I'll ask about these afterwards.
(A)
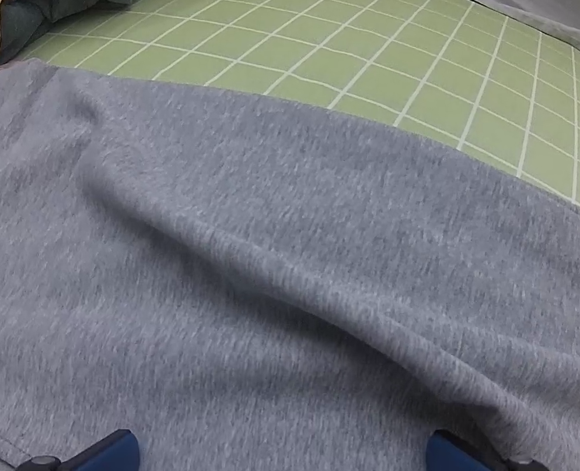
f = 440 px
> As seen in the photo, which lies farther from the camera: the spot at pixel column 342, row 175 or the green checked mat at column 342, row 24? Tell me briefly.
Probably the green checked mat at column 342, row 24.
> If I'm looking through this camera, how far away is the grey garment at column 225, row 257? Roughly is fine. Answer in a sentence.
The depth is 6 in.
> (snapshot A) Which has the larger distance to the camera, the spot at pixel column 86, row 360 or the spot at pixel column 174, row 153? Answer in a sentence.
The spot at pixel column 174, row 153 is the farther one.
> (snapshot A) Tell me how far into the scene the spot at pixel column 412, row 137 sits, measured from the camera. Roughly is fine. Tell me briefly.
Looks like 8 in.
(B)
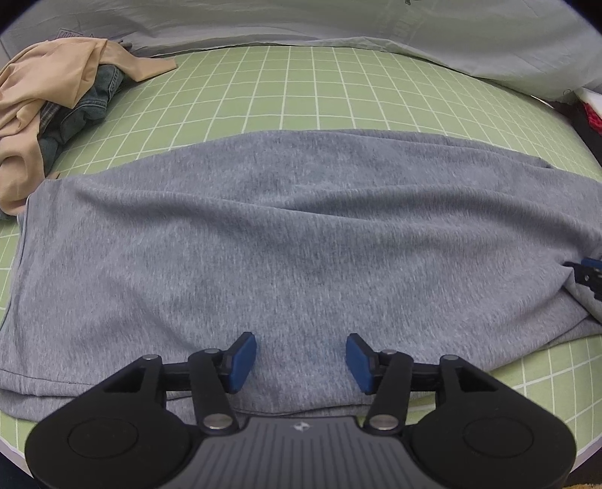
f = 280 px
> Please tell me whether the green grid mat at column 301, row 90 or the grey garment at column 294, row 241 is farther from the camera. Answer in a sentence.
The green grid mat is the farther one.
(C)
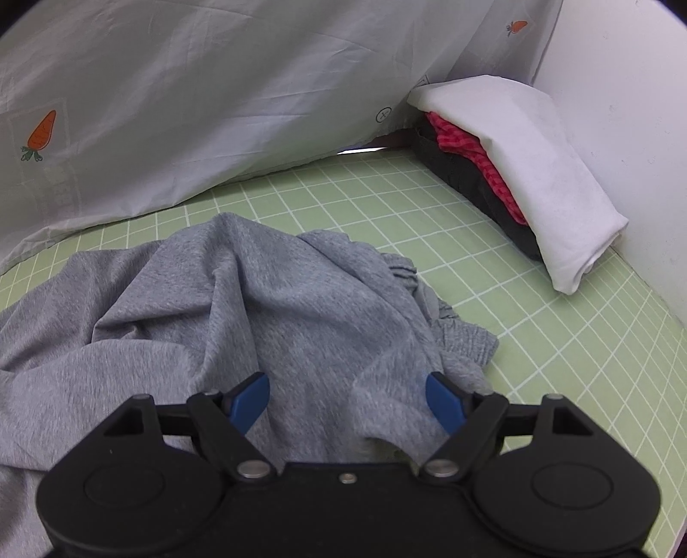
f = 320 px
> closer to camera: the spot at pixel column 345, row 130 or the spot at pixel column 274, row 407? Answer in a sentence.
The spot at pixel column 274, row 407 sits closer.
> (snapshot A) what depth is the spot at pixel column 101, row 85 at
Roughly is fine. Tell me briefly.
10 in.
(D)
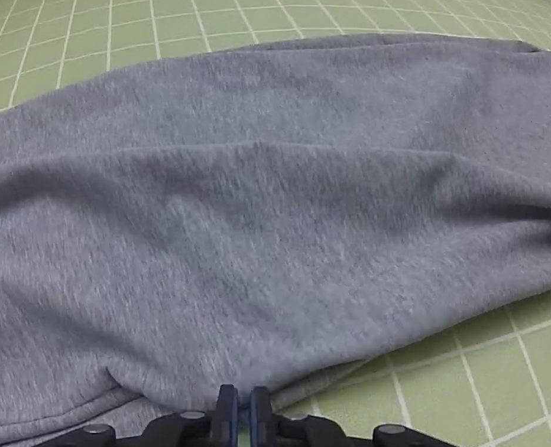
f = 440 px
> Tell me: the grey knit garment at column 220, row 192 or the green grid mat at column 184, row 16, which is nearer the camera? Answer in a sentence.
The closer one is the grey knit garment.
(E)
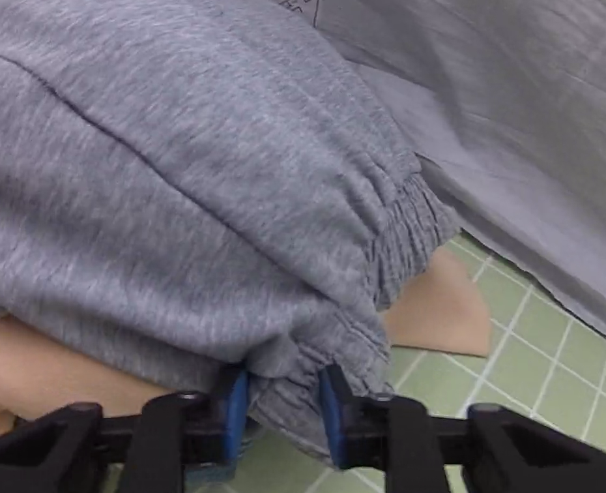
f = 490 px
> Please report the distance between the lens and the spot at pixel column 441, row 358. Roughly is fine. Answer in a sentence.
The depth is 11 in.
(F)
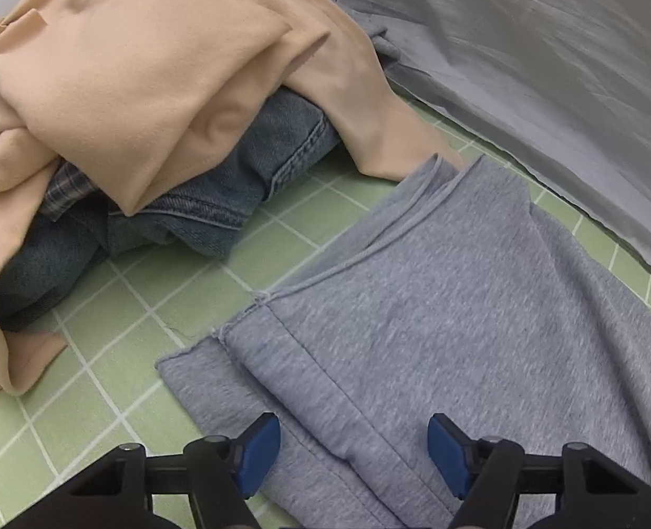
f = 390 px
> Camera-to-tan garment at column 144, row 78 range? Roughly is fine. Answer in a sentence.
The depth is 5 in.
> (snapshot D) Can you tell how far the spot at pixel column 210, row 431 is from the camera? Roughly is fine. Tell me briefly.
Close to 4 in.
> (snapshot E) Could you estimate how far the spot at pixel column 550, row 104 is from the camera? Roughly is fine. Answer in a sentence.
I'd say 12 in.
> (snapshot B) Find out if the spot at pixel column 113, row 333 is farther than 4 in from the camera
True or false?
True.
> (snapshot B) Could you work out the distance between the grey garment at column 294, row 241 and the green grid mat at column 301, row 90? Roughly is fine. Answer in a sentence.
I get 9 in.
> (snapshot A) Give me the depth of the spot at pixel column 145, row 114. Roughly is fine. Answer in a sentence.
I'd estimate 9 in.
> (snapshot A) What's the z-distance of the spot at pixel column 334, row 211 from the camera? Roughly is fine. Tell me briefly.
Around 7 in.
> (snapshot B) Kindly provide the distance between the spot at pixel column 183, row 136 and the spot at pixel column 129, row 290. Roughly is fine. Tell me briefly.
About 7 in.
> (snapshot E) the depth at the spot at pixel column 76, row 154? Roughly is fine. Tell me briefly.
Approximately 4 in.
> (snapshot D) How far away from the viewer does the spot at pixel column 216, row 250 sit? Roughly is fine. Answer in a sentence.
Its depth is about 8 in.
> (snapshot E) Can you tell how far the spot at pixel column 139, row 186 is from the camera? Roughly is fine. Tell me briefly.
4 in.
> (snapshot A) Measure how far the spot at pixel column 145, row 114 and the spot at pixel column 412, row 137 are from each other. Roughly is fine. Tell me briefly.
Roughly 6 in.
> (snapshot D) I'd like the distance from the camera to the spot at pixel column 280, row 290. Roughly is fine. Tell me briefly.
Estimated at 7 in.
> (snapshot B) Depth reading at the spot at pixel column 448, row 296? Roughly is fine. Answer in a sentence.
The camera is 7 in from the spot at pixel column 448, row 296.
